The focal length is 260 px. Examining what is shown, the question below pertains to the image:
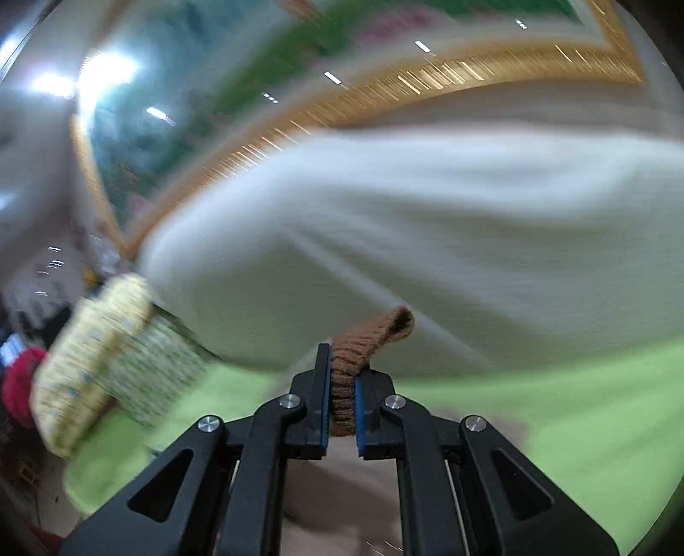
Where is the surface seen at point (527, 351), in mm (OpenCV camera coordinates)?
(267, 100, 289)

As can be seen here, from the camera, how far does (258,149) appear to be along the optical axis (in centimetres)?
44.0

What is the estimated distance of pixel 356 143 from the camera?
29.2cm

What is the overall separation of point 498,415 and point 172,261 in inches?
24.53

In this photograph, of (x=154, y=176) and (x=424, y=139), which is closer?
(x=424, y=139)

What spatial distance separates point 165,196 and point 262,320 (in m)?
0.60

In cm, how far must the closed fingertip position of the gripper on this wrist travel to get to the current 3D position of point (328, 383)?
3.8

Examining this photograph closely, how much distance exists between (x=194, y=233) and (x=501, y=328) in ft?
1.61

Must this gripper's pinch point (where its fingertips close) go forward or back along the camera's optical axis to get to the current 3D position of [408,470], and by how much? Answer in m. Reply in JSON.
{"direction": "back", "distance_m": 0.078}

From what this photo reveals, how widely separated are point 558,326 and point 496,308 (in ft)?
0.35

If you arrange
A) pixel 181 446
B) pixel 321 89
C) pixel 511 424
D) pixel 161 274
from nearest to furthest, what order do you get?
pixel 181 446
pixel 511 424
pixel 321 89
pixel 161 274

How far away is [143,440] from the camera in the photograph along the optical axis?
0.48m

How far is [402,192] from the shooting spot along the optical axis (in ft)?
0.84

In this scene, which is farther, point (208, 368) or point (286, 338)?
point (208, 368)

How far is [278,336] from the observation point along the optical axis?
0.44 meters

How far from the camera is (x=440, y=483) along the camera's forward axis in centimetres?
4.5

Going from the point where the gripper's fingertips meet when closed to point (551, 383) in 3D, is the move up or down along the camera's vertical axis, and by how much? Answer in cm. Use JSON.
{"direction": "down", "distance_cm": 11.2}

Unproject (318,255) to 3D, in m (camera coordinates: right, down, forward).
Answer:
(-0.022, -0.028, 0.313)

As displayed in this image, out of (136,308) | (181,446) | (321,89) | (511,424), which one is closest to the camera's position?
(181,446)

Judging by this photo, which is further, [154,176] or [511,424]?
[154,176]

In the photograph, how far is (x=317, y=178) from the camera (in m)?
0.29

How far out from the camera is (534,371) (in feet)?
0.94

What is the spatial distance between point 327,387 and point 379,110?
35.9 cm

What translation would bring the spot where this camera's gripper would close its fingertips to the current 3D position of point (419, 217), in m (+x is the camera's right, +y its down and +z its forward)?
(0.083, -0.100, 0.127)

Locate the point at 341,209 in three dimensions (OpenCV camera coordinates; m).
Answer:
(0.005, -0.077, 0.282)

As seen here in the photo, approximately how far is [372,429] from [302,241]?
26.5 cm

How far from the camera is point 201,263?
1.358 ft
